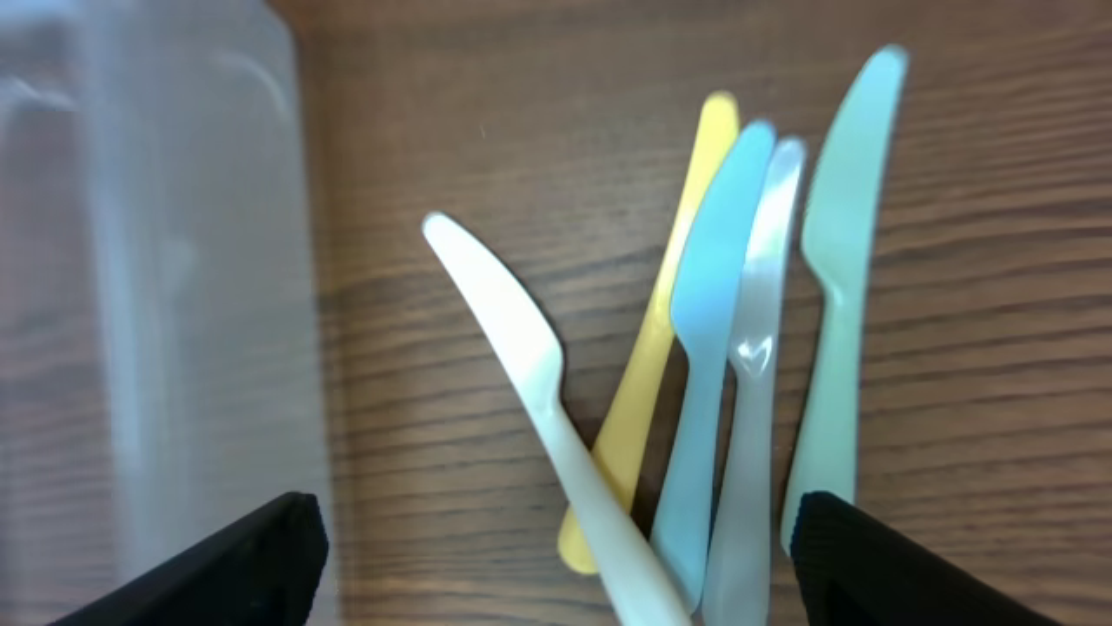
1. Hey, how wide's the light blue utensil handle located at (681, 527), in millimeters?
16 millimeters
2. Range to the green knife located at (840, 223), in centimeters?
19.0 centimeters
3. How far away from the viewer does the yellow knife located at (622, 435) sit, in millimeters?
202 millimeters
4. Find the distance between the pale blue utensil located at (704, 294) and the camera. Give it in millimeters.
194 millimeters
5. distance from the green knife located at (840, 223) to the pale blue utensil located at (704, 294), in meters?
0.051 meters
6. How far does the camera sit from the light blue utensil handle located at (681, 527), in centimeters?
19.9 centimeters
